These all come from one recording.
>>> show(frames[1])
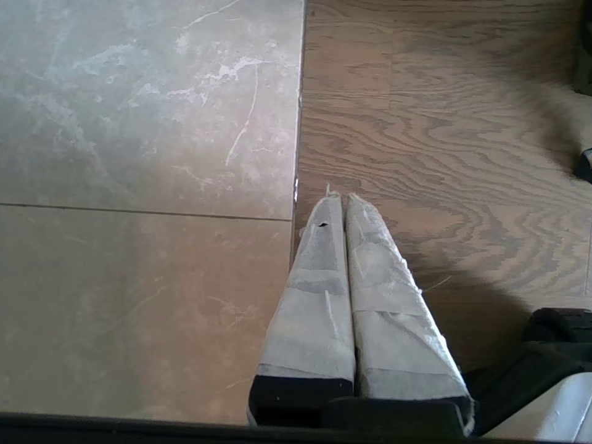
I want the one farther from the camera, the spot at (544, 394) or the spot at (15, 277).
The spot at (15, 277)
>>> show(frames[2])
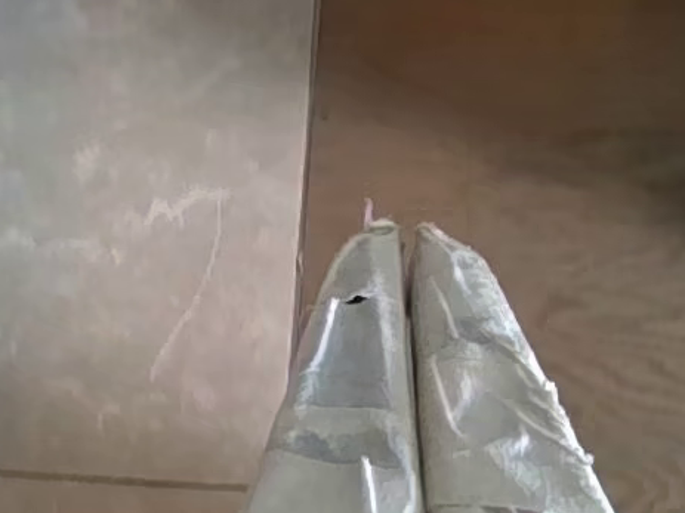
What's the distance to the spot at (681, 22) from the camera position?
About 83.3cm
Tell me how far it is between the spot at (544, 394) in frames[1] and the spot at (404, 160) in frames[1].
About 35.4cm
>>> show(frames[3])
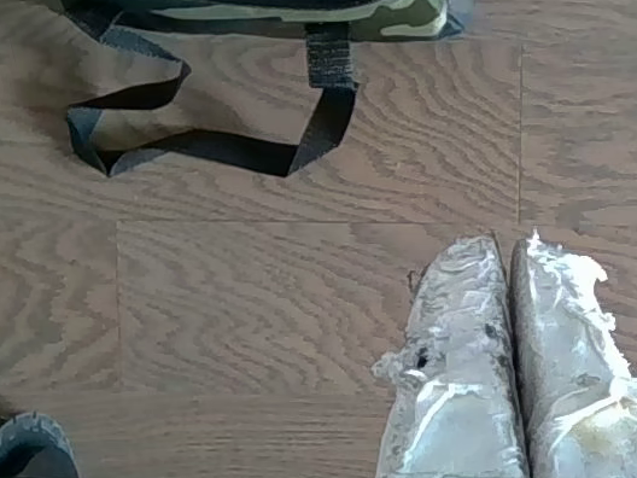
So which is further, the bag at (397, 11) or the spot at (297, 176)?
The spot at (297, 176)
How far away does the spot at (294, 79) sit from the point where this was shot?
About 59.4cm
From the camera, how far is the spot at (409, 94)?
About 58.1cm
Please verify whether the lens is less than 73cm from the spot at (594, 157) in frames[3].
Yes
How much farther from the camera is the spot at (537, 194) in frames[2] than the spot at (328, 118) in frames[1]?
18.4cm
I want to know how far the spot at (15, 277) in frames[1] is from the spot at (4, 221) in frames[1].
About 9.0cm
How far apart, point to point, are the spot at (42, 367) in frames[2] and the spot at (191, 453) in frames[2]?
About 13.3cm
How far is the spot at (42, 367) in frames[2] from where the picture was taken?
About 71.5cm
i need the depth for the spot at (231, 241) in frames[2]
About 75.7cm
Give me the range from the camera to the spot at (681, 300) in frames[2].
About 74.7cm
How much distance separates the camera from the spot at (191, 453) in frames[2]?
About 69.6cm
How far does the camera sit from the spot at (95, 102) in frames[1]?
About 60.6cm
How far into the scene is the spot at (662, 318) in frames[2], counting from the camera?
About 74.2cm
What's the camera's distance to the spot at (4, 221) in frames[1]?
About 62.5cm
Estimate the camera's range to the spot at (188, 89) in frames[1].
About 59.9cm
